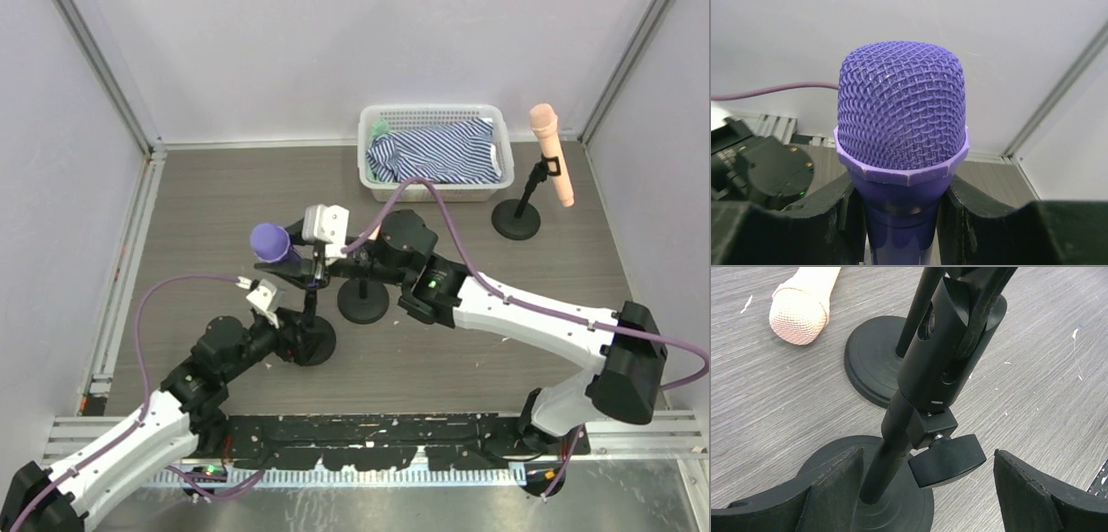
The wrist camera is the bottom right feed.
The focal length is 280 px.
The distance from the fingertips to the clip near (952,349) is 6.7 centimetres.
